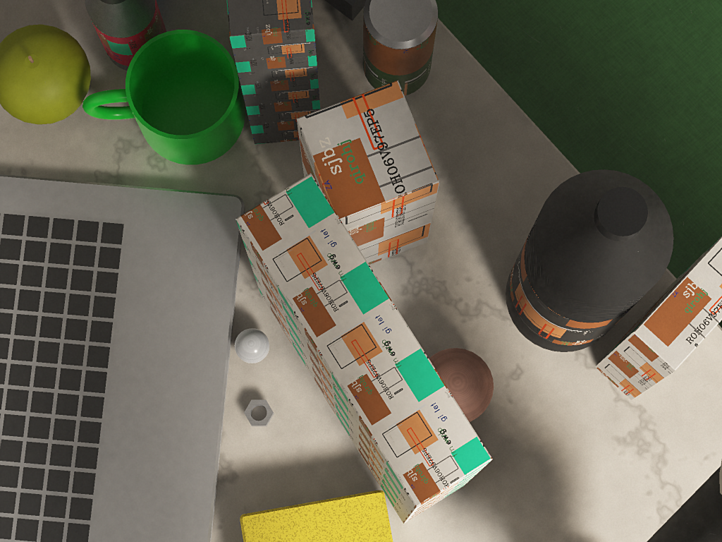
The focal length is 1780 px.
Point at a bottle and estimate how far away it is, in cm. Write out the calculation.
Position in the image: (588, 260)
Endpoints: (539, 214), (632, 307)
Size in pixels = sqrt((632 - 539)^2 + (307 - 214)^2) = 132 px
Actual size ≈ 8.6 cm
Depth = focal length * actual size / size in pixels = 1780 * 8.6 / 132 = 116.0 cm
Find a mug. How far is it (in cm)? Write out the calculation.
Position in the image: (180, 97)
Endpoints: (130, 64), (242, 128)
Size in pixels = sqrt((242 - 130)^2 + (128 - 64)^2) = 129 px
Actual size ≈ 10.2 cm
Depth = focal length * actual size / size in pixels = 1780 * 10.2 / 129 = 140.7 cm
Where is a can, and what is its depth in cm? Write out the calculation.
Position in the image: (398, 41)
Endpoints: (363, 47), (433, 47)
Size in pixels = 433 - 363 = 70 px
Actual size ≈ 5.2 cm
Depth = focal length * actual size / size in pixels = 1780 * 5.2 / 70 = 132.2 cm
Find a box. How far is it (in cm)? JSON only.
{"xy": [372, 170], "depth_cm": 116.6}
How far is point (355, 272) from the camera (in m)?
1.074
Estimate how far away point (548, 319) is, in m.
1.239
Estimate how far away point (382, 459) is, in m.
1.089
